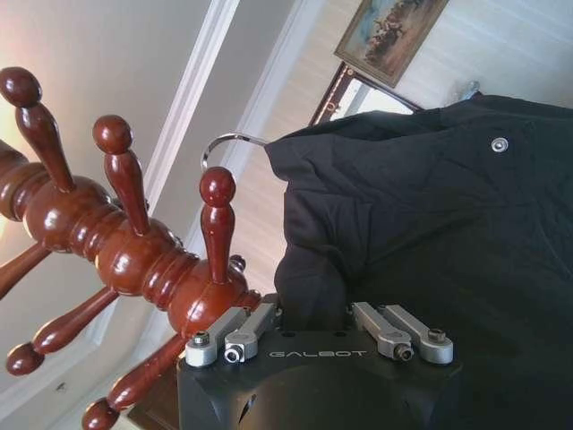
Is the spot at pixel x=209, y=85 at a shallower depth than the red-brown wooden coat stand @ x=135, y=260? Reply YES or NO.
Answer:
NO
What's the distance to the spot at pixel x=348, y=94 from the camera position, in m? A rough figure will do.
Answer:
3.14 meters
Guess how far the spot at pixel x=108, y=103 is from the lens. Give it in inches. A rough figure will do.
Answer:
77 inches
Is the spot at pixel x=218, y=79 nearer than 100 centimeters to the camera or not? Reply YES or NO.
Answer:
NO
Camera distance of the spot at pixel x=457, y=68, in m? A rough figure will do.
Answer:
2.91 meters
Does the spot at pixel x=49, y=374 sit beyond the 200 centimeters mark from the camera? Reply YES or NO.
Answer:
YES
